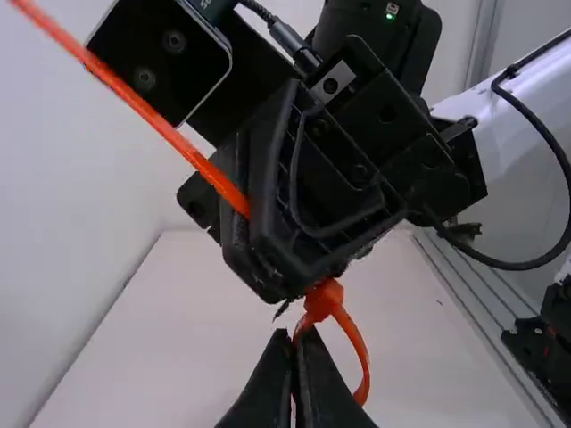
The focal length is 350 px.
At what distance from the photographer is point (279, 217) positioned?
0.07 meters

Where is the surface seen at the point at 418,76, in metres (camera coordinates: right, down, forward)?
(0.079, -0.089, 0.217)

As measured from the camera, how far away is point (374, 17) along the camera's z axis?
19.1 centimetres

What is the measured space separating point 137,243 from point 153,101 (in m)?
0.76

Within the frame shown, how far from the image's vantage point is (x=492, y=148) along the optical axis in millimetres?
240

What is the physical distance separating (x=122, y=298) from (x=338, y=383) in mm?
737

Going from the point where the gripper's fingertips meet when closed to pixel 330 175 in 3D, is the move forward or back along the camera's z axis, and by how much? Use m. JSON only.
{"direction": "forward", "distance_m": 0.028}

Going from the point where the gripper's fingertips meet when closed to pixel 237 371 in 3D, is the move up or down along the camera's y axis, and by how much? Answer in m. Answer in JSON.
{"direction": "down", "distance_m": 0.202}

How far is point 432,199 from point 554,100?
0.405ft

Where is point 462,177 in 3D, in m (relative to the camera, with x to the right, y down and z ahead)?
(0.109, -0.025, 0.223)

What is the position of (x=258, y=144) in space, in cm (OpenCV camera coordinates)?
(-1.0, -2.1, 9.8)

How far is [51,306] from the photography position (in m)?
0.52

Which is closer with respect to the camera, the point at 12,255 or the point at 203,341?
the point at 12,255

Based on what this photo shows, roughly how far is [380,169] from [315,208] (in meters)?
0.04

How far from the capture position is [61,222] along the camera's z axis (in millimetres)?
552

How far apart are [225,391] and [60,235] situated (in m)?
0.35

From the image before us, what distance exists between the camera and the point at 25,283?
0.47 meters

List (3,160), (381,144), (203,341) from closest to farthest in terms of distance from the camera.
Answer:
1. (381,144)
2. (3,160)
3. (203,341)

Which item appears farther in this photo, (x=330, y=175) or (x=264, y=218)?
(x=330, y=175)

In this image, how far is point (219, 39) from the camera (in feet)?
0.43

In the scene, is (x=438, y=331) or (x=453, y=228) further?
(x=453, y=228)

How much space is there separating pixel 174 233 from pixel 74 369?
475 mm

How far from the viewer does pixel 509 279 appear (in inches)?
27.15

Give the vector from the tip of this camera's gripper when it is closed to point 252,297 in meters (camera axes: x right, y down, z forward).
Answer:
(-0.082, 0.127, 0.607)

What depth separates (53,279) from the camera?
20.75 inches

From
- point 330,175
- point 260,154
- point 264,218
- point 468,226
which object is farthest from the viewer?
point 468,226

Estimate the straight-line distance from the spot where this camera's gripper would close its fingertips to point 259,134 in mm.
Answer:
61
